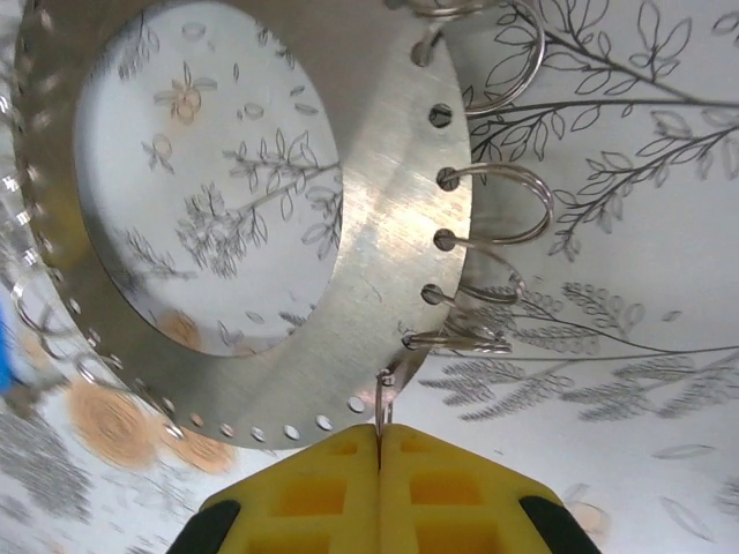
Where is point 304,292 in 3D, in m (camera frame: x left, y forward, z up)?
(0.018, 0.120, -0.004)

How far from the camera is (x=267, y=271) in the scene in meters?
0.122

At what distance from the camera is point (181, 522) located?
0.172 meters

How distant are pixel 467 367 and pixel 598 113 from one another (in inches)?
2.46

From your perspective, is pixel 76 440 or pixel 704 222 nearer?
pixel 704 222

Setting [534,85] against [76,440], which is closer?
[534,85]

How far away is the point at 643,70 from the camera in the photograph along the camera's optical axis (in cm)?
8.1

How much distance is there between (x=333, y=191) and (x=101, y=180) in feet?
0.244

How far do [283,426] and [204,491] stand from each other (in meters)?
0.060

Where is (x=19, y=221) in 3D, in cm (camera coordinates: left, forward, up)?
(11.8, 14.9, 1.9)

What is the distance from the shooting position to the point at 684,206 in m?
0.085

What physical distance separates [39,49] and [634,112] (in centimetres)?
14.6

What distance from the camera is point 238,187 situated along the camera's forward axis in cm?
11.6

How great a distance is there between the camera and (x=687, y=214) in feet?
0.280

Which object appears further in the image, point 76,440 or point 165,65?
point 76,440

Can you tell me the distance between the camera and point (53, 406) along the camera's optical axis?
0.176 m

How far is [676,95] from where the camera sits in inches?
3.16

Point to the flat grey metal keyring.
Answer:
(393, 173)
